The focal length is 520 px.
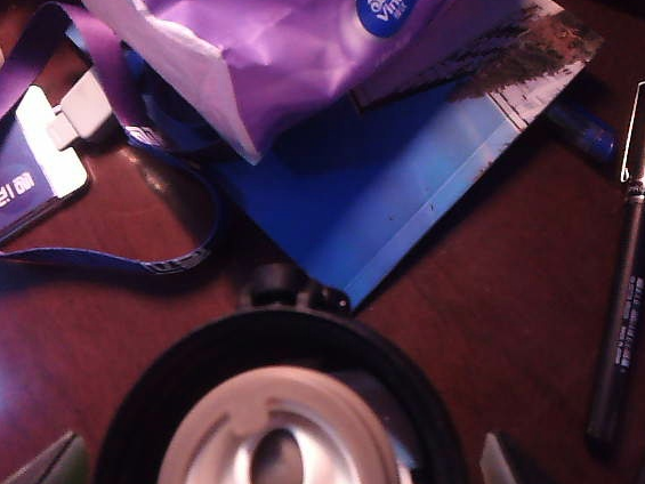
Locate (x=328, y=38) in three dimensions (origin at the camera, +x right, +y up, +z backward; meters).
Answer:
(0.002, 0.066, -0.169)

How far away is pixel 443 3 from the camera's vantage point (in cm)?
18.3

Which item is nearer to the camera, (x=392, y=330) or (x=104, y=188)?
(x=392, y=330)

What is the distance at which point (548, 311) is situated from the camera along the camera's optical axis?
0.188m

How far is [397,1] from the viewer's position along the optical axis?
17.2 centimetres

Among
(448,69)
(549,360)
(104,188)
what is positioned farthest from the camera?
(104,188)

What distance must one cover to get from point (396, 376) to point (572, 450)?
0.398 feet

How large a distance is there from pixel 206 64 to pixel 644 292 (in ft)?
0.537

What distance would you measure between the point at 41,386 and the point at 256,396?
17.1 cm

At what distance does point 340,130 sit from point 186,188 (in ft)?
0.238

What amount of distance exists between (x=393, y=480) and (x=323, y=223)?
132 millimetres

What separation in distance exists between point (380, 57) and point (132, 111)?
0.115 meters

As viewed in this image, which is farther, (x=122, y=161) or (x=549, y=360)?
(x=122, y=161)

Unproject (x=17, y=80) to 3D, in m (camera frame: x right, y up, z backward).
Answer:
(-0.143, 0.076, -0.248)

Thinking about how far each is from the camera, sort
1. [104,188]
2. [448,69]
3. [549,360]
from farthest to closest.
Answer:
[104,188] > [448,69] > [549,360]

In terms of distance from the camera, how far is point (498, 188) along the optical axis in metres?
0.204

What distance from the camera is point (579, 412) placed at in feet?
0.580

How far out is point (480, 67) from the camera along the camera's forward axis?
0.665 ft

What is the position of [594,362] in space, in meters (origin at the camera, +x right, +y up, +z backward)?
(0.095, -0.042, -0.180)

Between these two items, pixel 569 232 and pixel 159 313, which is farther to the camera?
pixel 159 313

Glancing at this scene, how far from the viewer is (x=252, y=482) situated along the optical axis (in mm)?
86

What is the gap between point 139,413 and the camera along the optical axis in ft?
0.294

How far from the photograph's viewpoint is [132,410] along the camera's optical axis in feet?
0.292
